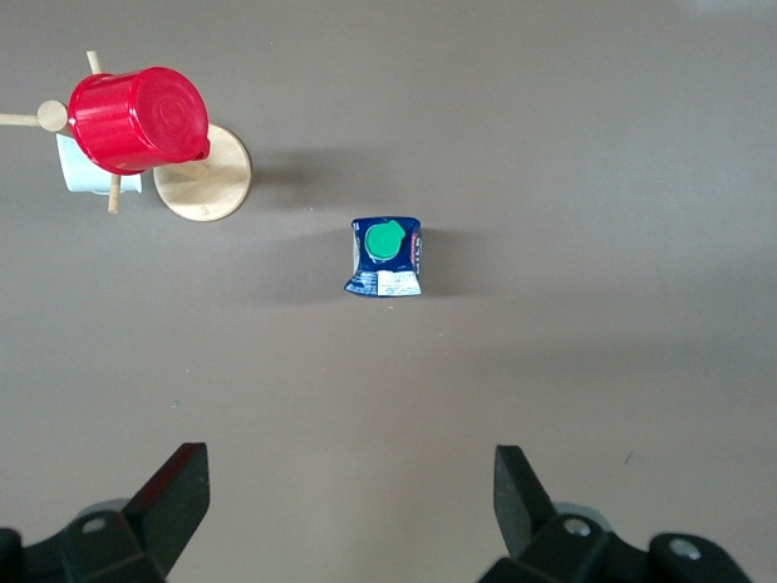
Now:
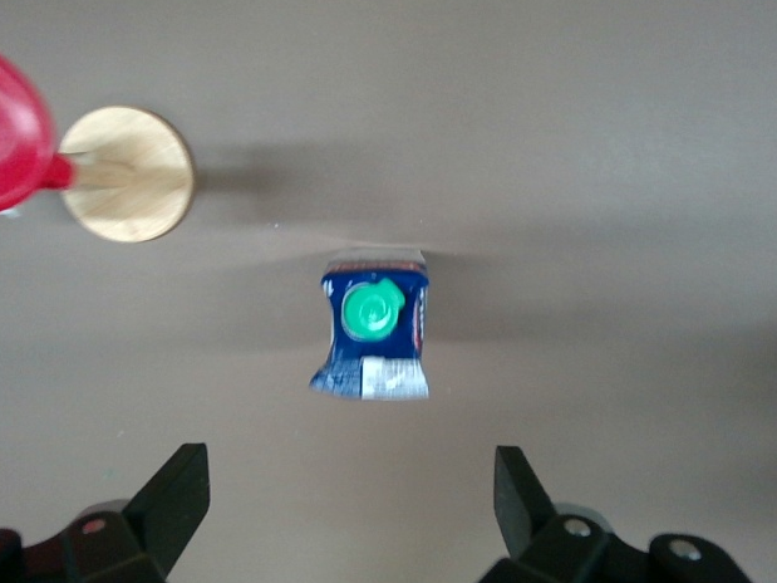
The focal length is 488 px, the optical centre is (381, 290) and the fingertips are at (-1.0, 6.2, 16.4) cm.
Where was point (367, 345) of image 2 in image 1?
[380, 263]
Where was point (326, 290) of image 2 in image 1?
[355, 228]
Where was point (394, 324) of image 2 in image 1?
[398, 249]
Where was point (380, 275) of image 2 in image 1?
[389, 219]
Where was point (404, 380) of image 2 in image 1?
[405, 284]
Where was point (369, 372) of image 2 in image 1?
[382, 280]
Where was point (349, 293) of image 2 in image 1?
[369, 230]
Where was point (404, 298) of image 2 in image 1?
[405, 232]
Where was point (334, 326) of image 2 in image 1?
[360, 249]
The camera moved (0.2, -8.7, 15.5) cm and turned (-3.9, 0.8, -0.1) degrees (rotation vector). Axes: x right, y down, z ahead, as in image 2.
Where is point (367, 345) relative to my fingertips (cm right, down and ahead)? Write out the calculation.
Same point in image 1: (380, 263)
Lens distortion: small
Without the rotation = (380, 263) rotated by (3.9, -0.8, 0.1) degrees = (373, 229)
Shift in y = 229 - 345 = -116 px
Pixels from centre = 229 - 290 = -61 px
Depth = (focal length * move down - pixels from centre * move ahead) / shift = (488 * (-8.7) - (-61) * 15.5) / (-116) = (-4245.6 - (-945.5)) / (-116) = -3300.1 / (-116) = 28.4 cm
Right of the camera = (x - centre x) * depth / focal length = (367 - 381) * 28.4 / 488 = -0.8 cm
Down from the camera = (y - centre y) * depth / focal length = (345 - 290) * 28.4 / 488 = 3.2 cm
From the fingertips = (right, down, depth) - fingertips = (-0.8, 3.2, 28.4) - (-1.0, 6.2, 16.4) = (0.2, -3.0, 12.0) cm
Between the fingers? no
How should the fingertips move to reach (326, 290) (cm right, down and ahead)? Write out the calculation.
Same point in image 1: (355, 228)
Lens distortion: small
Without the rotation = (355, 228) rotated by (3.9, -0.8, 0.1) degrees = (348, 194)
Shift in y = 194 - 290 = -96 px
Pixels from centre = 194 - 290 = -96 px
Depth = (focal length * move down - pixels from centre * move ahead) / shift = (488 * (-8.7) - (-96) * 15.5) / (-96) = (-4245.6 - (-1488)) / (-96) = -2757.6 / (-96) = 28.7 cm
Right of the camera = (x - centre x) * depth / focal length = (326 - 381) * 28.7 / 488 = -3.2 cm
Down from the camera = (y - centre y) * depth / focal length = (290 - 290) * 28.7 / 488 = 0.0 cm
From the fingertips = (right, down, depth) - fingertips = (-3.2, 0.0, 28.7) - (-1.0, 6.2, 16.4) = (-2.2, -6.2, 12.3) cm
Between the fingers? no
